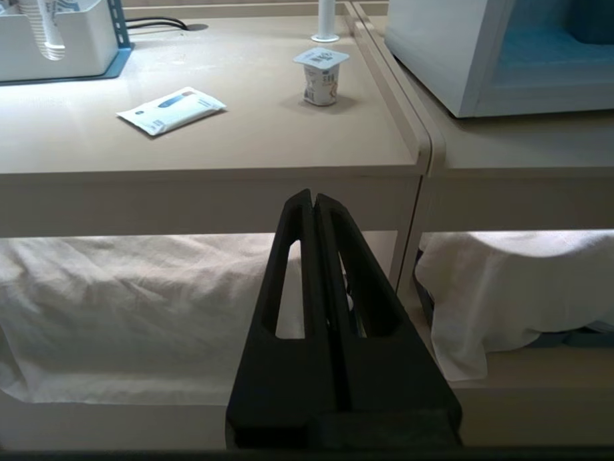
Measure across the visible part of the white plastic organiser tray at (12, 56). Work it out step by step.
Physical span ≈ 9.9 cm
Endpoints: (7, 15), (16, 80)
Span in the image = √((16 − 7)² + (80 − 15)²) = 66 px
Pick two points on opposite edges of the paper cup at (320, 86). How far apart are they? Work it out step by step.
Physical span ≈ 4.9 cm
Endpoints: (320, 105), (321, 70)
Span in the image = √((321 − 320)² + (105 − 70)²) = 35 px
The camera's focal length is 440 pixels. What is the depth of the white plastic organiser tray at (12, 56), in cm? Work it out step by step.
Distance from the camera = focal length × physical span ÷ span in the image = 440 × 9.9 ÷ 66 = 66.0 cm
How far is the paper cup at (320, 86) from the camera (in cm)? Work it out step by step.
Distance from the camera = focal length × physical span ÷ span in the image = 440 × 4.9 ÷ 35 = 61.6 cm
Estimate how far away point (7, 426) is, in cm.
90.2
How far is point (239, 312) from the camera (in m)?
0.794
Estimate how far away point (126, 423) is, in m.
0.877
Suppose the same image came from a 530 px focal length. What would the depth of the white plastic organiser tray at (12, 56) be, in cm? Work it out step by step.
Distance from the camera = focal length × physical span ÷ span in the image = 530 × 9.9 ÷ 66 = 79.5 cm
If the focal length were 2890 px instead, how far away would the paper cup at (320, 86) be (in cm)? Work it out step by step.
Distance from the camera = focal length × physical span ÷ span in the image = 2890 × 4.9 ÷ 35 = 404.6 cm
